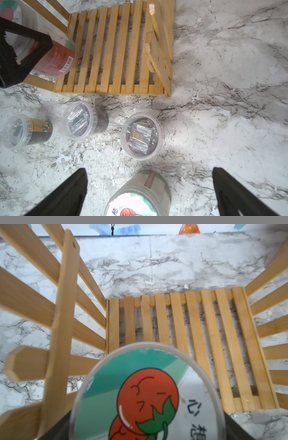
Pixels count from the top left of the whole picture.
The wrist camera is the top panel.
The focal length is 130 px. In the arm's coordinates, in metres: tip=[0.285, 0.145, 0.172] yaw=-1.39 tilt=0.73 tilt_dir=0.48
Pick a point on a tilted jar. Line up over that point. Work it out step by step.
Tilted jar: pixel (55, 60)
Where the gripper would land: (169, 151)
Offset right in the image ≈ -0.175 m
Offset up in the image ≈ 0.139 m
Image right, in the arm's axes = (cos(yaw), sin(yaw)) = (cos(-1.39), sin(-1.39)) = (0.180, -0.984)
Image up, in the arm's axes = (-sin(yaw), cos(yaw)) = (0.984, 0.180)
Move = offset right × image right + offset up × image up = -0.175 × (0.180, -0.984) + 0.139 × (0.984, 0.180) = (0.105, 0.197) m
New position = tip + move = (0.285, 0.145) + (0.105, 0.197) = (0.390, 0.342) m
Length of the move = √(0.105² + 0.197²) = 0.223 m
Lined up already (within 0.02 m)? 0.223 ≥ 0.02, so no
